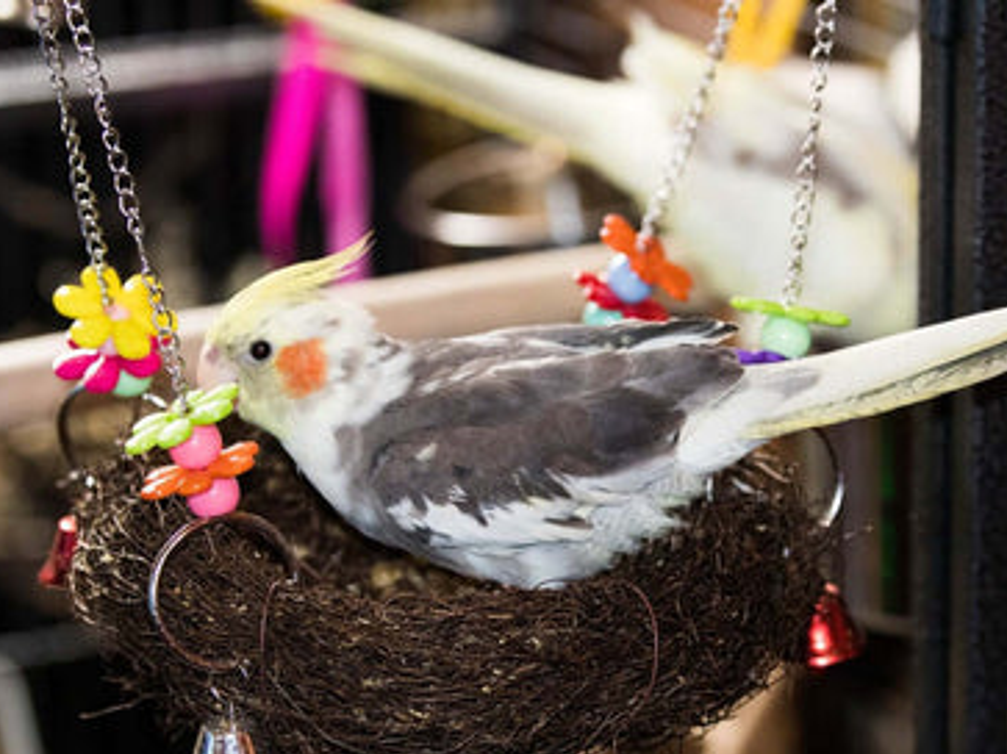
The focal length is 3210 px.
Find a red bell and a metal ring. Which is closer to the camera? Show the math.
Red bell: at (830, 630), depth ≈ 94.2 cm
Metal ring: at (176, 544), depth ≈ 82.8 cm
Comparison: 82.8 < 94.2
Closer: metal ring
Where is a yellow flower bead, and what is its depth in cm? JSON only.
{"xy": [106, 314], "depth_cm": 86.7}
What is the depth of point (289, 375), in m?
0.899
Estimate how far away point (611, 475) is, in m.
0.871
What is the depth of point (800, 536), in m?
0.928
